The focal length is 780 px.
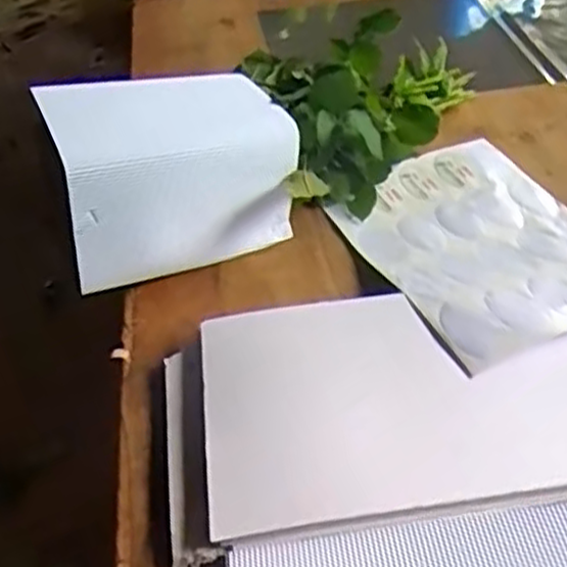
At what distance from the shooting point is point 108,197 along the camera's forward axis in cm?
66.2

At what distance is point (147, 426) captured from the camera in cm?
61.9

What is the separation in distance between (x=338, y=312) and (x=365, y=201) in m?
0.185

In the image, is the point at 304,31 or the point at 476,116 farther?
the point at 304,31

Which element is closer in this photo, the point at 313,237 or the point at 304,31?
the point at 313,237

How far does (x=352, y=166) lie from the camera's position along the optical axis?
2.562 feet

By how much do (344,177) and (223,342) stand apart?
0.763 ft

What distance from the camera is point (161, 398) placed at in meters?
0.632

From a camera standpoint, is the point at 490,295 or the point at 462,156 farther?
the point at 462,156

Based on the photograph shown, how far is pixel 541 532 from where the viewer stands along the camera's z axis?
493mm

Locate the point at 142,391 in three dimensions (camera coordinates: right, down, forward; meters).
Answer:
(-0.116, 0.089, 0.650)

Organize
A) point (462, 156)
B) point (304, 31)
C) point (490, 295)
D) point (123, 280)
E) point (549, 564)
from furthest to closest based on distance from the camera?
point (304, 31)
point (462, 156)
point (123, 280)
point (490, 295)
point (549, 564)

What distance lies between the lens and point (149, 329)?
27.58 inches

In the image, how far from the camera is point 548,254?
690 mm

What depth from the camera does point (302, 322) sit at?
0.649 m

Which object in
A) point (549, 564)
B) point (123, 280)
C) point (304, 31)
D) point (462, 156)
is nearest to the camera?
point (549, 564)

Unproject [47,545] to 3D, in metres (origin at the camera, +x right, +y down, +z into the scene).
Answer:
(-0.413, 0.459, 1.393)

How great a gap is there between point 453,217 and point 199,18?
0.548 meters

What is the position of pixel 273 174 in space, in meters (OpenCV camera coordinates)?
(-0.009, -0.101, 0.723)

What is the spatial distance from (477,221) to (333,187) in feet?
0.479

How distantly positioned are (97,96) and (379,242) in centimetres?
30.8

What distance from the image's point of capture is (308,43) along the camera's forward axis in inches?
48.12

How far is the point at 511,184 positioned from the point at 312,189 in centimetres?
23.4
